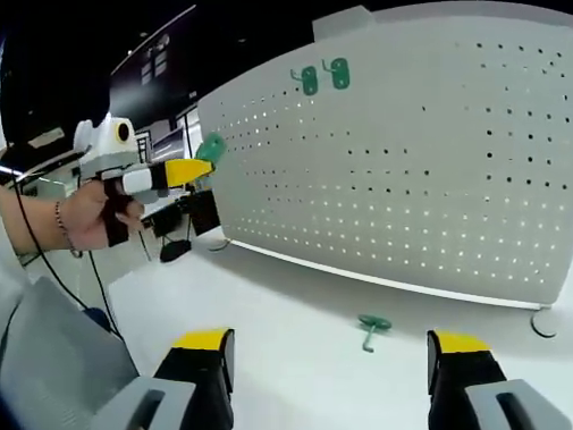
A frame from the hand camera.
* **the white worktop near (291, 395) distance from viewpoint:** 20 centimetres.
* **pixel (418, 60) observed depth:** 20 centimetres.
* **farther target (pixel (486, 168), pixel (197, 309)):** Pixel (197, 309).
* **deeper of pixel (419, 194) and pixel (413, 276):** Pixel (413, 276).
* **real distance the white worktop near (291, 395) to pixel (419, 194):** 28 centimetres.
